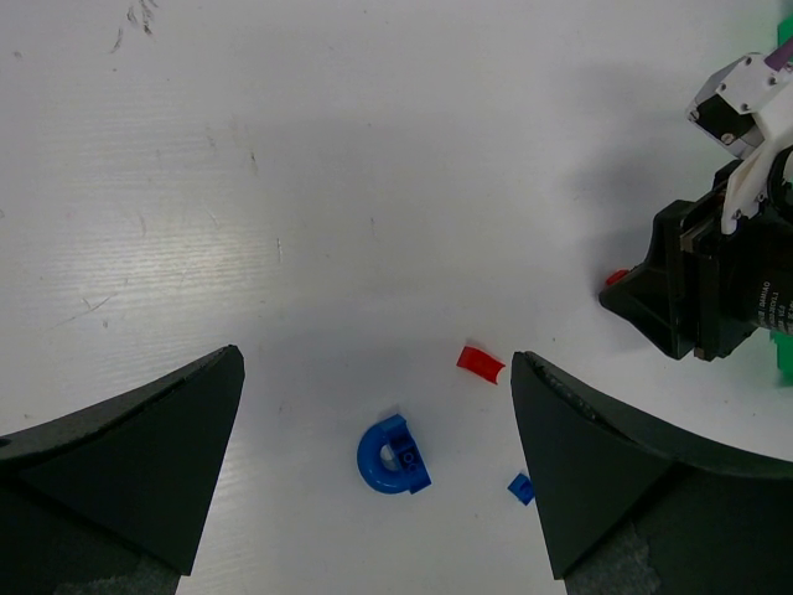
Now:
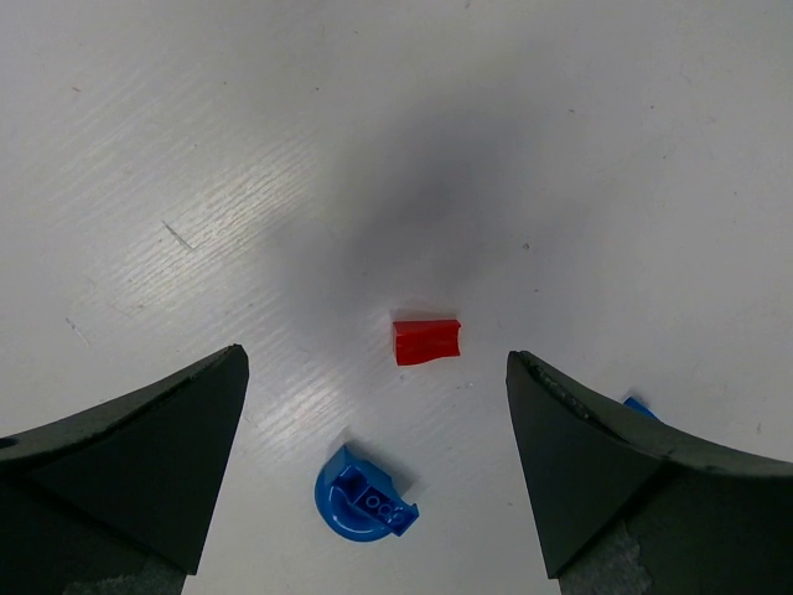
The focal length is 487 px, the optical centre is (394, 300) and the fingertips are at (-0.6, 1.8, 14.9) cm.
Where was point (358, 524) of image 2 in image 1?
[388, 479]
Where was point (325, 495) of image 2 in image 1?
[368, 454]
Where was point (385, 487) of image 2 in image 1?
[418, 450]
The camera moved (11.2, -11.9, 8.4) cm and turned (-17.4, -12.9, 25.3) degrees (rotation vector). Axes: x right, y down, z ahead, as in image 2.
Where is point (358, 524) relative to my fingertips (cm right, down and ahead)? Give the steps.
Same point in image 1: (388, 479)
Lens distortion: small
Without the rotation = (388, 479) rotated by (17.4, 12.9, -25.3) degrees = (538, 293)
Parallax in y = 293 - 524 = -231 px
Pixels from centre = 293 - 300 = -7 px
Depth = (focal length · move down - pixels from centre · move ahead) / parallax = (487 · (-11.9) - (-7) · 8.4) / (-231) = (-5795.3 - (-58.8)) / (-231) = -5736.5 / (-231) = 24.8 cm
Right of the camera = (x - centre x) · depth / focal length = (358 - 394) · 24.8 / 487 = -1.8 cm
Down from the camera = (y - centre y) · depth / focal length = (524 - 300) · 24.8 / 487 = 11.4 cm
Offset = (right, down, depth) - fingertips = (-1.8, 11.4, 24.8) - (-0.6, 1.8, 14.9) = (-1.2, 9.6, 9.9) cm
Would the fingertips close on that exact spot? no
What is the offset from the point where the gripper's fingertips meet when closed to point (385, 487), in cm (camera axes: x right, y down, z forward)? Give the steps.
Same point in image 1: (418, 450)
Lens distortion: small
Without the rotation = (418, 450) rotated by (17.4, 12.9, -25.3) degrees = (556, 256)
Parallax in y = 256 - 487 = -231 px
Pixels from centre = 256 - 300 = -44 px
Depth = (focal length · move down - pixels from centre · move ahead) / parallax = (487 · (-11.9) - (-44) · 8.4) / (-231) = (-5795.3 - (-369.6)) / (-231) = -5425.7 / (-231) = 23.5 cm
Right of the camera = (x - centre x) · depth / focal length = (385 - 394) · 23.5 / 487 = -0.4 cm
Down from the camera = (y - centre y) · depth / focal length = (487 - 300) · 23.5 / 487 = 9.0 cm
Offset = (right, down, depth) - fingertips = (-0.4, 9.0, 23.5) - (-0.6, 1.8, 14.9) = (0.2, 7.2, 8.6) cm
Would the fingertips close on that exact spot? no
